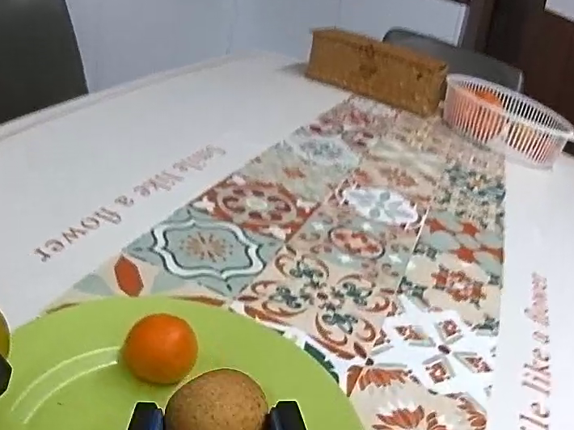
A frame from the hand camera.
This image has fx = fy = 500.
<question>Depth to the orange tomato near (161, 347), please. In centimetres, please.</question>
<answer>26.1</answer>
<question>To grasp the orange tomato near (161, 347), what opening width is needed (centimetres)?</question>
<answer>3.9</answer>
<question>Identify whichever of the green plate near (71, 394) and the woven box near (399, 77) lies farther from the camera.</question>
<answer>woven box</answer>
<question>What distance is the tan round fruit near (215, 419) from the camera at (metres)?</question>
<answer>0.119</answer>
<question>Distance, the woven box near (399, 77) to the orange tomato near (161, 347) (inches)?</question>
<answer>30.3</answer>
